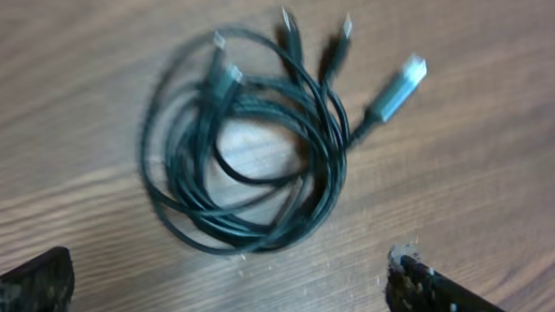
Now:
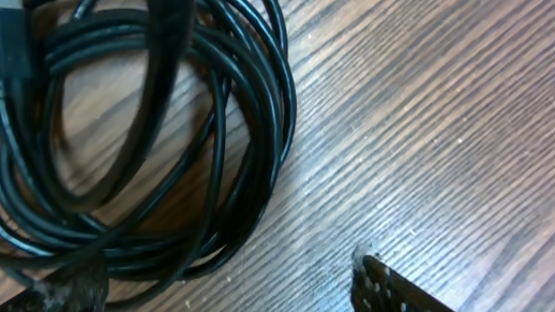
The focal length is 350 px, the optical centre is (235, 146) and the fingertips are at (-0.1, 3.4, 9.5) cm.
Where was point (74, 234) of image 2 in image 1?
[202, 204]
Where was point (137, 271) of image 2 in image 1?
[227, 235]
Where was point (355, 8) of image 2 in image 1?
[384, 151]
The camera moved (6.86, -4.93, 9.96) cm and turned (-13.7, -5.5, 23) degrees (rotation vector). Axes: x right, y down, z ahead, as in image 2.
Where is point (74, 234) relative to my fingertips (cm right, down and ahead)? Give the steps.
In image 1: (202, 204)
Lens distortion: small
With the camera's turn undone = (202, 204) rotated by (13.7, 5.5, -23) degrees = (244, 123)
Parallax in x = 244 - 74 = 170 px
Pixels from centre = 244 - 235 = 9 px
Depth = (focal length * move right - pixels from centre * move ahead) / parallax = (350 * 6.86 - 9 * 9.96) / 170 = (2401 - 89.64) / 170 = 2311.36 / 170 = 13.6 cm
Right of the camera = (x - centre x) * depth / focal length = (74 - 235) * 13.6 / 350 = -6.3 cm
Down from the camera = (y - centre y) * depth / focal length = (234 - 146) * 13.6 / 350 = 3.4 cm
From the fingertips = (right, down, depth) - fingertips = (-6.3, 3.4, 13.6) - (-0.1, 3.4, 9.5) = (-6.2, 0.0, 4.1) cm
Would closing now pinch that exact spot? no
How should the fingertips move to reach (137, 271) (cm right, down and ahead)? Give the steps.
In image 1: (227, 235)
Lens distortion: small
With the camera's turn undone = (227, 235) rotated by (13.7, 5.5, -23) degrees = (278, 141)
Parallax in x = 278 - 137 = 141 px
Pixels from centre = 278 - 235 = 43 px
Depth = (focal length * move right - pixels from centre * move ahead) / parallax = (350 * 6.86 - 43 * 9.96) / 141 = (2401 - 428.28) / 141 = 1972.72 / 141 = 14.0 cm
Right of the camera = (x - centre x) * depth / focal length = (137 - 235) * 14.0 / 350 = -3.9 cm
Down from the camera = (y - centre y) * depth / focal length = (271 - 146) * 14.0 / 350 = 5.0 cm
From the fingertips = (right, down, depth) - fingertips = (-3.9, 5.0, 14.0) - (-0.1, 3.4, 9.5) = (-3.8, 1.6, 4.5) cm
Would closing now pinch that exact spot? no
